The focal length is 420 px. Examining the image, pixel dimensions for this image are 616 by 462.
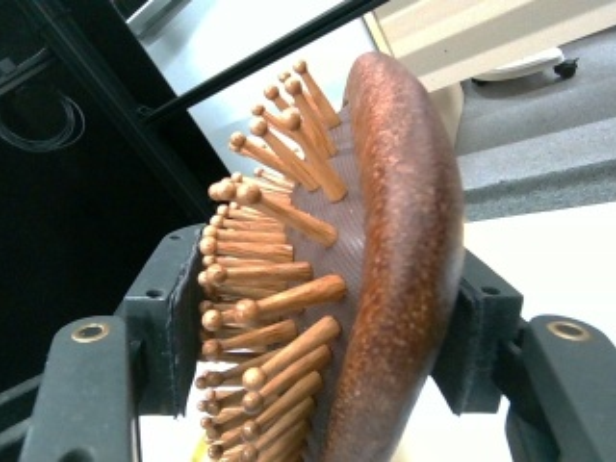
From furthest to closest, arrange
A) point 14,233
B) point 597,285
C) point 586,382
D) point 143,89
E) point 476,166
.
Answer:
point 476,166
point 143,89
point 14,233
point 597,285
point 586,382

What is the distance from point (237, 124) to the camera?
1.543 m

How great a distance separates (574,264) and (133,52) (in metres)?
1.282

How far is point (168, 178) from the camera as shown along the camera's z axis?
1402mm

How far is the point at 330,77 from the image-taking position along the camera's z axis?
1.324 meters

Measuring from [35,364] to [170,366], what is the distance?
1.346 metres

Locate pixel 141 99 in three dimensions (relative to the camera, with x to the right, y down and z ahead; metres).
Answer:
(-0.538, -0.426, 1.301)

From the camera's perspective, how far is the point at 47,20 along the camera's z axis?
112.5cm

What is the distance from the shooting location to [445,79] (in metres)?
1.253

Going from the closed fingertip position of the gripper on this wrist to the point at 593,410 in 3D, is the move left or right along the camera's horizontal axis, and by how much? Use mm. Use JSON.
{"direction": "right", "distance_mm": 40}

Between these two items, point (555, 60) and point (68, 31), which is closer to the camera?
point (68, 31)

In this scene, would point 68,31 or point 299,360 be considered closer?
point 299,360

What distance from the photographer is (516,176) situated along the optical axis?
1.323 meters

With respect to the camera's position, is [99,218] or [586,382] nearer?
[586,382]

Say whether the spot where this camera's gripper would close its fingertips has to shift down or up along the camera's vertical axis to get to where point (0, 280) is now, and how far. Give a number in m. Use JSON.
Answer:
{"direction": "down", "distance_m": 0.131}

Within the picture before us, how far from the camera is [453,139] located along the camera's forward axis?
5.281ft

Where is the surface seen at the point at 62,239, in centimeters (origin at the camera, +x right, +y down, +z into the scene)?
(-76.3, 2.7, 123.1)

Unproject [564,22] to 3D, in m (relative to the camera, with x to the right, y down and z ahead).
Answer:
(0.617, -0.505, 1.067)

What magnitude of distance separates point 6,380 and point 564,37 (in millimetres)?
1707

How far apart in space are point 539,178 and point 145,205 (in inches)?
49.50

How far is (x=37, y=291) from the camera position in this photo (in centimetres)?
115.9

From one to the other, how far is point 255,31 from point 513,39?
2.341 feet

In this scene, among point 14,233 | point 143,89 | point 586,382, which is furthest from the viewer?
point 143,89

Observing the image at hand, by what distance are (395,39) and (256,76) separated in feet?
1.477

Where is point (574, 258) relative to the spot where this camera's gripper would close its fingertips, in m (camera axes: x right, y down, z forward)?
(0.179, 0.012, 0.183)

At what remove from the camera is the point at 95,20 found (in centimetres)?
116.8

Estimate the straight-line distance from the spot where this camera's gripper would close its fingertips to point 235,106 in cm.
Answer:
147.4
